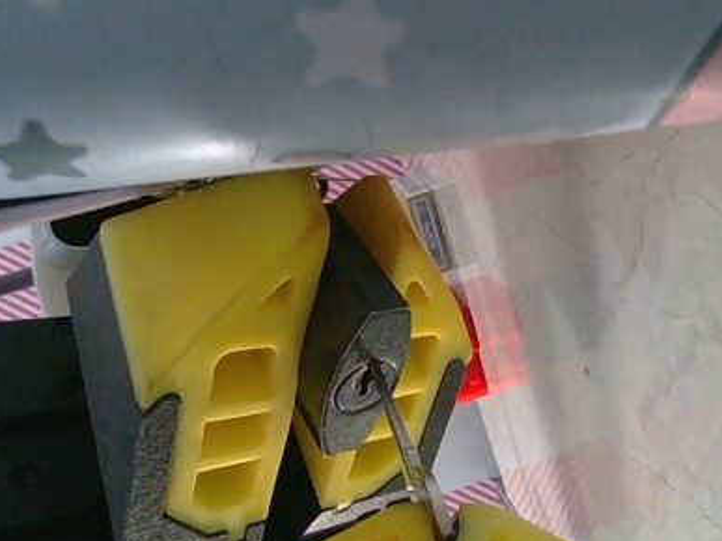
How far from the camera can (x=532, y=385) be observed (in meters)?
0.35

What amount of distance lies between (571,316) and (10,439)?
0.560 ft

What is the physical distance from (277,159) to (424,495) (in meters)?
0.05

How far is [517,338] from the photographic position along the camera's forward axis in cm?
35.5

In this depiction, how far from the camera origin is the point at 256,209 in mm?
112

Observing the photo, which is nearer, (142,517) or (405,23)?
(405,23)

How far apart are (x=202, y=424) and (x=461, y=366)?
4.8 cm

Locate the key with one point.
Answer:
(407, 463)

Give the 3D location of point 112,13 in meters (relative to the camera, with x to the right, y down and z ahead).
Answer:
(-0.017, -0.018, 0.053)

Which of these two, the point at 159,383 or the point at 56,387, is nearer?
the point at 159,383

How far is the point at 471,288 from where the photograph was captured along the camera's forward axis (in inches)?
17.78

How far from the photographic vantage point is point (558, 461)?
0.35 metres

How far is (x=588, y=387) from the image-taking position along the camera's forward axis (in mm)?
254

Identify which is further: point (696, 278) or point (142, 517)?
point (696, 278)

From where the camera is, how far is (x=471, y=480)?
70.5 cm

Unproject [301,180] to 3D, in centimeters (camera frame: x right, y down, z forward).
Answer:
(-0.9, -1.4, 11.2)

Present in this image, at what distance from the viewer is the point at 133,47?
0.179 ft

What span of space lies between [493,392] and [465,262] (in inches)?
4.32

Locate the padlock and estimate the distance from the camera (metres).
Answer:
[361, 381], 0.114 metres
